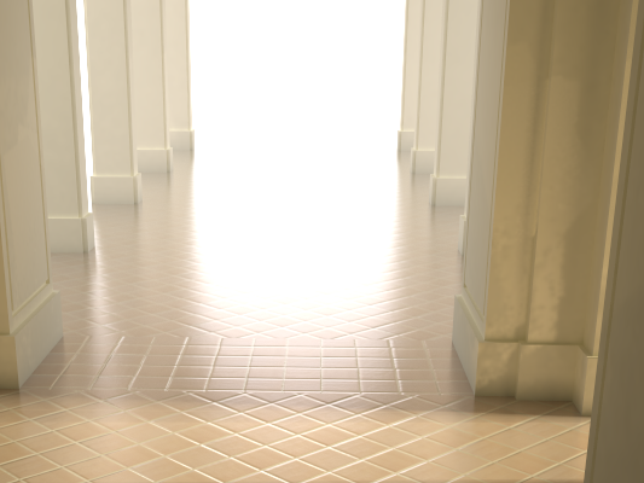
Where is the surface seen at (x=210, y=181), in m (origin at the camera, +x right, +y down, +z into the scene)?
(-2.01, -1.05, 19.43)

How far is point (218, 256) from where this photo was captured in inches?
511

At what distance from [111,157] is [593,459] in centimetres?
1303

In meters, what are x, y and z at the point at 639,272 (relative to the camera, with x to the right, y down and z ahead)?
(1.24, 0.13, 4.26)

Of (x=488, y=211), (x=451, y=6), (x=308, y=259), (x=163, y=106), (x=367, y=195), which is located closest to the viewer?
(x=488, y=211)

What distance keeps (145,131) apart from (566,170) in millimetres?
13934

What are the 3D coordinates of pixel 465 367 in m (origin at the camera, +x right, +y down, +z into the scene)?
(1.16, 1.02, 8.56)

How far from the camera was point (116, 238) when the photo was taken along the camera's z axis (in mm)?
14068

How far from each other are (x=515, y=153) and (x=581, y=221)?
67cm

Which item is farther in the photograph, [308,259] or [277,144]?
[277,144]

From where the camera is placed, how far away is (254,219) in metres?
15.6

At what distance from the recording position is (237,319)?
1011 centimetres

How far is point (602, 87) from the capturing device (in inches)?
297

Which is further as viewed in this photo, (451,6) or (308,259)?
(451,6)

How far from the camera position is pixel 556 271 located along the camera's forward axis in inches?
307

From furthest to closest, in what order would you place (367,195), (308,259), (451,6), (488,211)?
1. (367,195)
2. (451,6)
3. (308,259)
4. (488,211)

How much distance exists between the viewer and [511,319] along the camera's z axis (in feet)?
26.1

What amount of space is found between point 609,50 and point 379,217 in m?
8.39

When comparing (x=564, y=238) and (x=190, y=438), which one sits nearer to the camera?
(x=190, y=438)

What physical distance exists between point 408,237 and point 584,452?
24.7 feet

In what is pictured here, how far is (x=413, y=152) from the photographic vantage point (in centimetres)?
2065

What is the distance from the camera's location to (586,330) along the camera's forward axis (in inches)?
308

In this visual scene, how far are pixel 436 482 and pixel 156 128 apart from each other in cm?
1508
